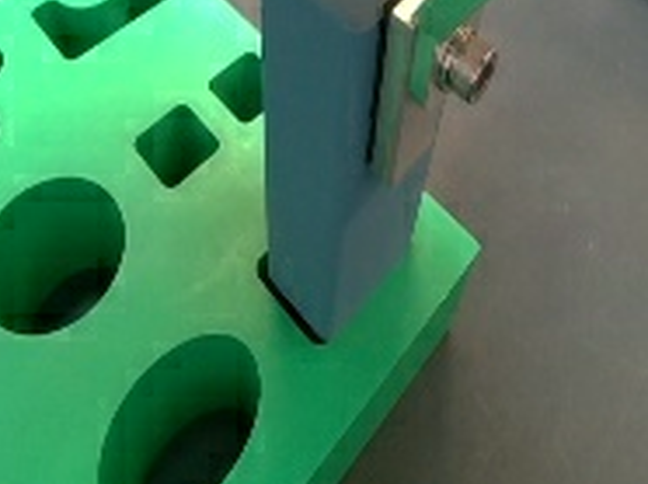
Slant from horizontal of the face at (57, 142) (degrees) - 0 deg
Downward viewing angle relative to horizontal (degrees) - 56 deg
